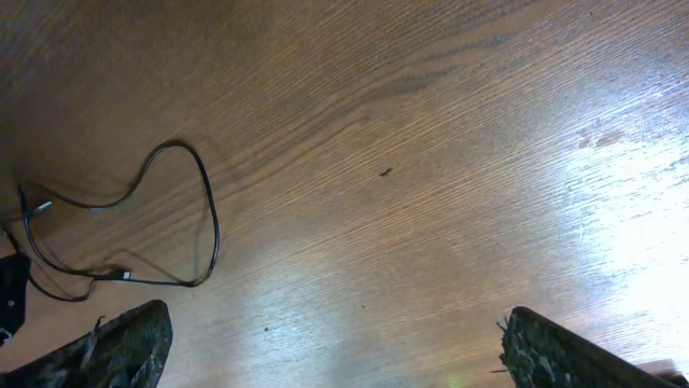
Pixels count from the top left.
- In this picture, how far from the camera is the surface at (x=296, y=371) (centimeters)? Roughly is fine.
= 38
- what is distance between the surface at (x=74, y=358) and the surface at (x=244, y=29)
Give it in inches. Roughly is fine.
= 9
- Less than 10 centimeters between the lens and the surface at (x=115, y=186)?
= no
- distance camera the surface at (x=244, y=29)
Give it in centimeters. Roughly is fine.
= 24
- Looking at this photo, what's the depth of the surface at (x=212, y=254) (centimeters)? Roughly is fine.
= 33
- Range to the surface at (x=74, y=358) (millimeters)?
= 63
